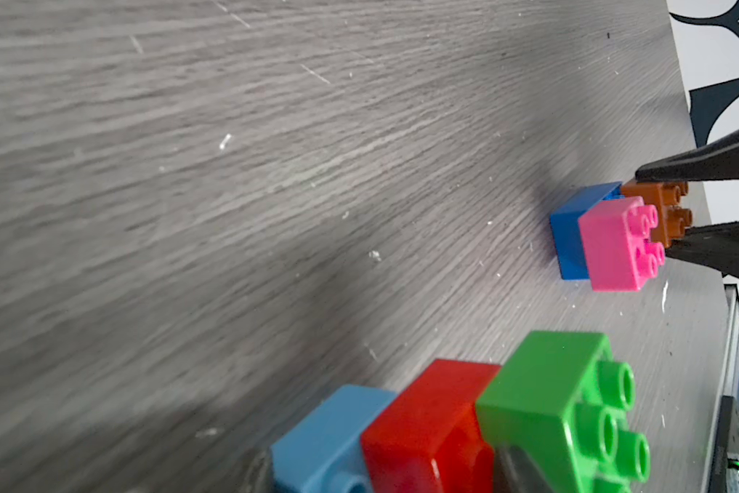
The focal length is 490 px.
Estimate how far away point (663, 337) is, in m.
0.362
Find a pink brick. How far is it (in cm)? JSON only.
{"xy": [623, 254], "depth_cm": 19.8}
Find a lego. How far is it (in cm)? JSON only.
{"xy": [429, 457], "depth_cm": 8.3}
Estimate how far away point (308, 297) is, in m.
0.115
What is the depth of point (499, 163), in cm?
19.7
